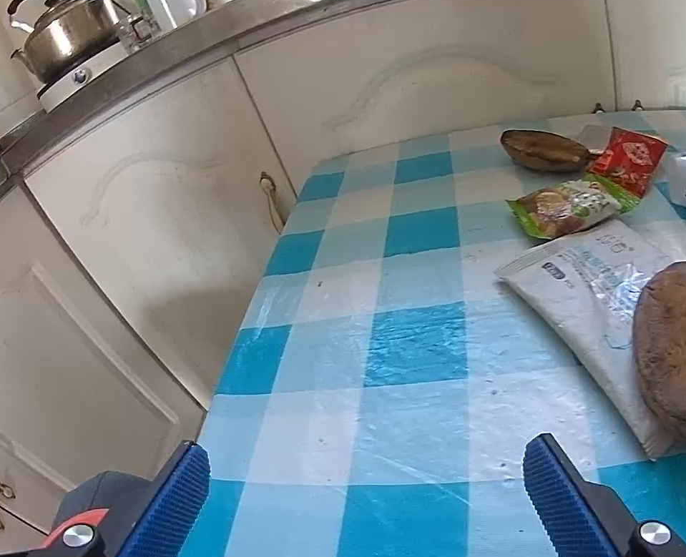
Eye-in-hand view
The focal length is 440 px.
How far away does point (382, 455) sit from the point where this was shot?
Around 19.1 centimetres
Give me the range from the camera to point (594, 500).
Around 7.2 centimetres
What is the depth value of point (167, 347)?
Around 78.1 centimetres
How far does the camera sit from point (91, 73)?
Around 63.1 centimetres
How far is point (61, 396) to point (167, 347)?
Around 24.2 centimetres
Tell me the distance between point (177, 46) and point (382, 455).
Around 44.4 centimetres
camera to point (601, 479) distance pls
Around 14.3 centimetres
